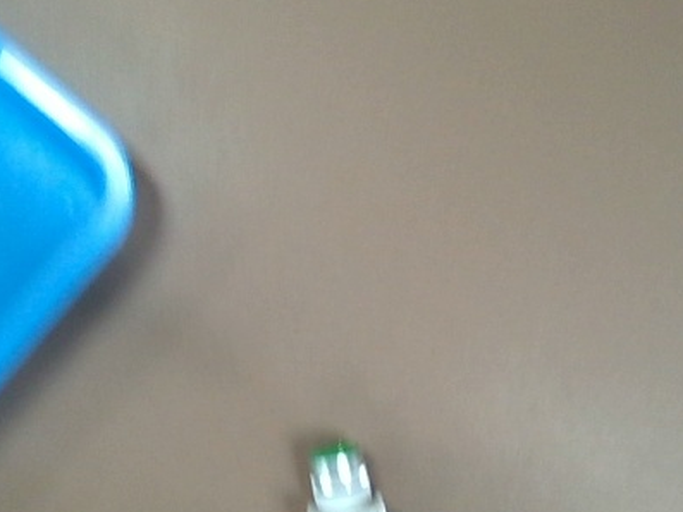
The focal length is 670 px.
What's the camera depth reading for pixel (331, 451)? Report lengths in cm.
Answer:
32.4 centimeters.
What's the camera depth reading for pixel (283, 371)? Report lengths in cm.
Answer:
32.7 centimeters.
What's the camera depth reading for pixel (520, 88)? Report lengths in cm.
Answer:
34.5 centimeters.
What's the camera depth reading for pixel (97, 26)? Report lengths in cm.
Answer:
33.8 centimeters.
